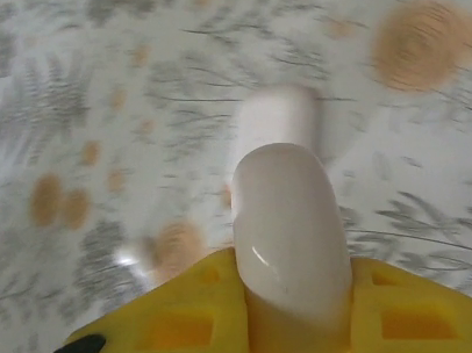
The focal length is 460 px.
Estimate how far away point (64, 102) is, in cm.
35.8
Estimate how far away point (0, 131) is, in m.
0.402
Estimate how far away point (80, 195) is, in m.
0.317
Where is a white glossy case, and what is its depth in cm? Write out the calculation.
Location: (281, 216)
Edges: (239, 274), (348, 258)
Size in pixels = √((348 − 239)² + (274 − 258)²) = 110 px
Real size ≈ 2.0 cm
Depth = focal length × real size / size in pixels = 460 × 2.0 / 110 = 8.4 cm
